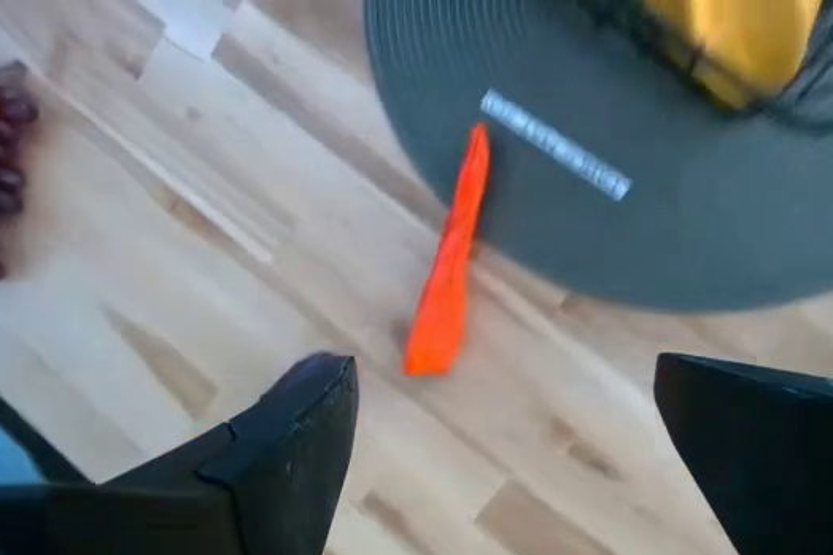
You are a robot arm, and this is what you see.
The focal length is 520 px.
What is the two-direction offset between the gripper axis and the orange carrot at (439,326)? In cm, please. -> You'd move 2.3 cm left and 6.9 cm down.
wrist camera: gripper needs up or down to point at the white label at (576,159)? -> I'd say up.
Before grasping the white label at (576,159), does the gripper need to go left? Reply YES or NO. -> NO.
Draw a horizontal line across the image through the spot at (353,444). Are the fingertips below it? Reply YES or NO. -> NO.
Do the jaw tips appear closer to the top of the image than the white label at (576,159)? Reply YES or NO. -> NO.
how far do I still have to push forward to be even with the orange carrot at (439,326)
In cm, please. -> Roughly 17.1 cm.
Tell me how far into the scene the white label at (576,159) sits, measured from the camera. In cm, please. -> Somewhere near 29.5 cm.
